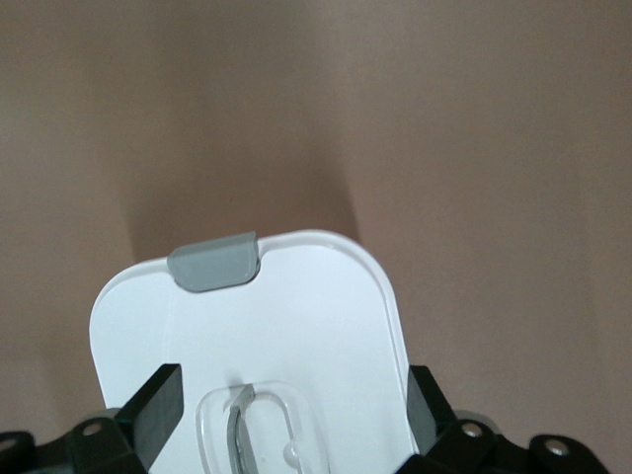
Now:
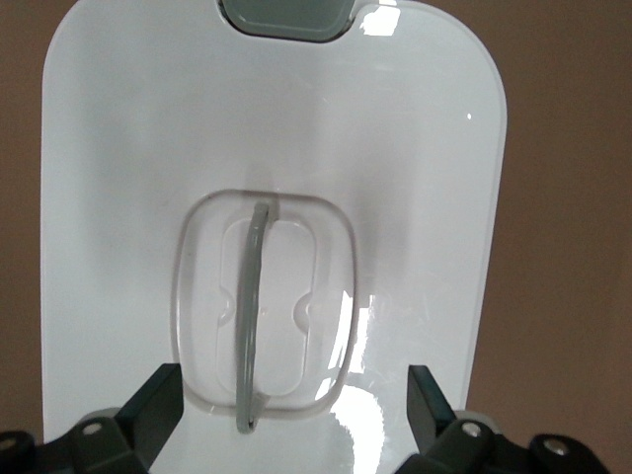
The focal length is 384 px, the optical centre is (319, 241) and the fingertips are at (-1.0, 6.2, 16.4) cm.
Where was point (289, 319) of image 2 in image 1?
[282, 462]
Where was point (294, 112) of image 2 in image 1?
[242, 331]
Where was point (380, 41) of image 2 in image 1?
[283, 272]
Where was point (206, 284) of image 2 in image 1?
[222, 451]
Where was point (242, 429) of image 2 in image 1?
out of view
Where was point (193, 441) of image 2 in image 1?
out of view
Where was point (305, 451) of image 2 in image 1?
out of view
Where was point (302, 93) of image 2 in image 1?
[243, 318]
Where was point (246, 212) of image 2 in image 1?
[234, 398]
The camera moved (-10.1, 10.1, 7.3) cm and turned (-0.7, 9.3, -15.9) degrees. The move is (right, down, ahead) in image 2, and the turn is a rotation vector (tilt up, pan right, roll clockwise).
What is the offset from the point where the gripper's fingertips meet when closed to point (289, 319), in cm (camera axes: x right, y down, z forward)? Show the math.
Same point in image 1: (282, 462)
Lens distortion: small
With the camera's turn undone = (282, 462) rotated by (0.7, -9.3, 15.9) degrees = (157, 437)
Disparity in x = 157 − 289 = -132 px
Pixels from centre = 157 − 319 = -162 px
Depth = (focal length × move right − pixels from centre × move ahead) ÷ disparity = (384 × (-10.1) − (-162) × 7.3) ÷ (-132) = (-3878.4 − (-1182.6)) ÷ (-132) = -2695.8 ÷ (-132) = 20.4 cm
Right of the camera = (x − centre x) × depth ÷ focal length = (289 − 319) × 20.4 ÷ 384 = -1.6 cm
Down from the camera = (y − centre y) × depth ÷ focal length = (319 − 241) × 20.4 ÷ 384 = 4.1 cm
Offset = (right, down, depth) − fingertips = (-1.6, 4.1, 20.4) − (-1.0, 6.2, 16.4) = (-0.6, -2.1, 4.0) cm
Would the fingertips close on that exact spot? no
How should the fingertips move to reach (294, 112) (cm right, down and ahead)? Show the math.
Same point in image 1: (242, 331)
Lens distortion: small
With the camera's turn undone = (242, 331) rotated by (0.7, -9.3, 15.9) degrees = (153, 296)
Disparity in y = 296 − 112 = 184 px
Pixels from centre = 296 − 241 = 55 px
Depth = (focal length × move down − pixels from centre × move ahead) ÷ disparity = (384 × 10.1 − 55 × 7.3) ÷ 184 = (3878.4 − 401.5) ÷ 184 = 3476.9 ÷ 184 = 18.9 cm
Right of the camera = (x − centre x) × depth ÷ focal length = (294 − 319) × 18.9 ÷ 384 = -1.2 cm
Down from the camera = (y − centre y) × depth ÷ focal length = (112 − 241) × 18.9 ÷ 384 = -6.3 cm
Offset = (right, down, depth) − fingertips = (-1.2, -6.3, 18.9) − (-1.0, 6.2, 16.4) = (-0.2, -12.5, 2.5) cm
Would the fingertips close on that exact spot? no
